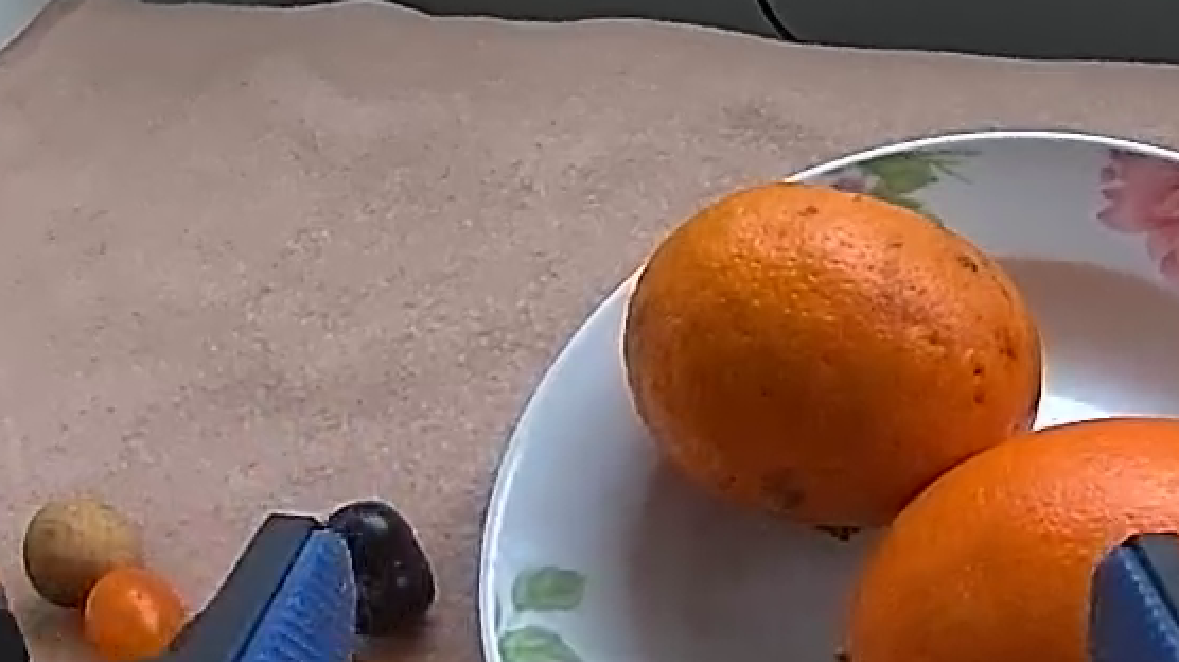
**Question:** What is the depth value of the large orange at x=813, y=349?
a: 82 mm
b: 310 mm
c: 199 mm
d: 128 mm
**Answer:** c

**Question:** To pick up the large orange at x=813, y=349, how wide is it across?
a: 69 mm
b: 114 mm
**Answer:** a

